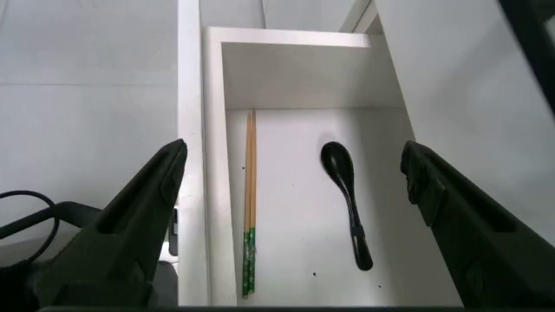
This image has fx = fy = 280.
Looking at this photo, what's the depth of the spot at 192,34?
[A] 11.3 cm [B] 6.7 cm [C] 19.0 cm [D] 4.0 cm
C
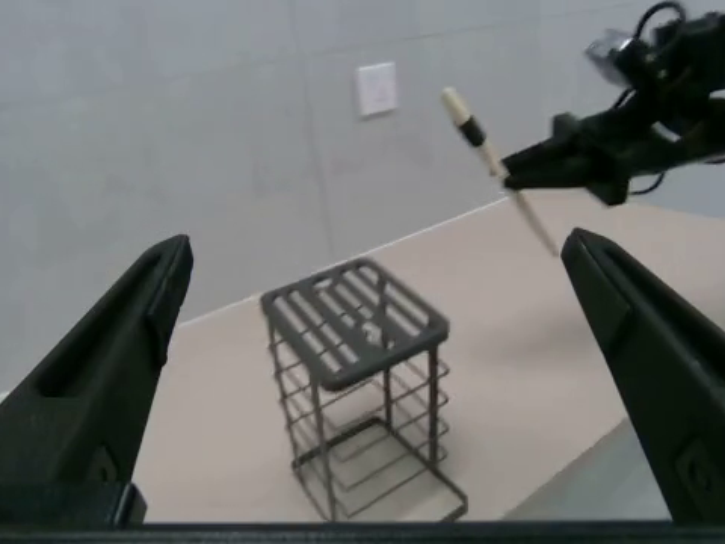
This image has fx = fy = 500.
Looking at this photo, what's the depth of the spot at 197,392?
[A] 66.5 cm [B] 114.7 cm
A
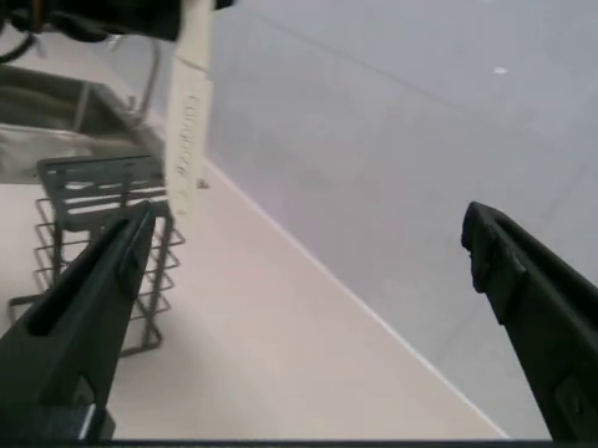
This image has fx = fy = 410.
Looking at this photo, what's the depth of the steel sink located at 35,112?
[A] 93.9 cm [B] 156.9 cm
A
